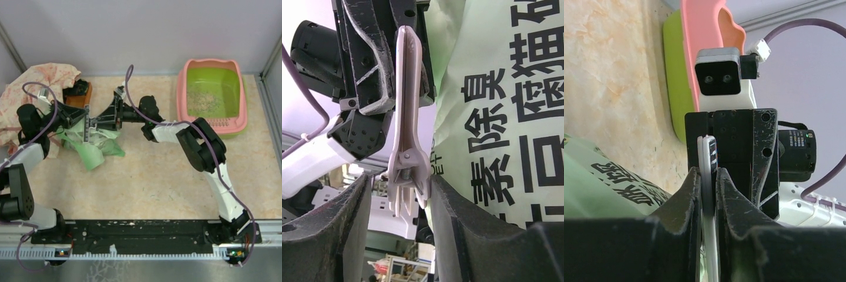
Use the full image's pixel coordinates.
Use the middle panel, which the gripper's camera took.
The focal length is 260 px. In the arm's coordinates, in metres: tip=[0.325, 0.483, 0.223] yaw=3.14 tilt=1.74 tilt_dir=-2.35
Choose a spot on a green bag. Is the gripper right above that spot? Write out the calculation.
Green bag: at (541, 117)
Where the gripper would land: (414, 180)
Offset right in the image ≈ 0.049 m
Offset up in the image ≈ -0.030 m, after correcting for the viewing angle (in raw pixels, the point is above the landing spot)
Image right, in the arm's axes = (cos(yaw), sin(yaw)) = (cos(3.14), sin(3.14)) = (-1.000, 0.002)
Image up, in the arm's axes = (-sin(yaw), cos(yaw)) = (-0.002, -1.000)
Move = offset right × image right + offset up × image up = 0.049 × (-1.000, 0.002) + (-0.030) × (-0.002, -1.000) = (-0.049, 0.030) m
Target = tip + move = (0.325, 0.483) + (-0.049, 0.030) = (0.276, 0.513) m
Distance to move = √((-0.049)² + 0.030²) = 0.057 m
Lined up (within 0.02 m)? 0.057 ≥ 0.02, so no
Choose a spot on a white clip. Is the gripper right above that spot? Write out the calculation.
White clip: at (406, 111)
Where the gripper would land: (414, 180)
Offset right in the image ≈ 0.037 m, after correcting for the viewing angle (in raw pixels, the point is left of the landing spot)
Offset up in the image ≈ -0.020 m, after correcting for the viewing angle (in raw pixels, the point is above the landing spot)
Image right, in the arm's axes = (cos(yaw), sin(yaw)) = (cos(3.14), sin(3.14)) = (-1.000, 0.002)
Image up, in the arm's axes = (-sin(yaw), cos(yaw)) = (-0.002, -1.000)
Move = offset right × image right + offset up × image up = 0.037 × (-1.000, 0.002) + (-0.020) × (-0.002, -1.000) = (-0.037, 0.020) m
Target = tip + move = (0.325, 0.483) + (-0.037, 0.020) = (0.288, 0.503) m
Distance to move = √((-0.037)² + 0.020²) = 0.042 m
Lined up (within 0.02 m)? 0.042 ≥ 0.02, so no
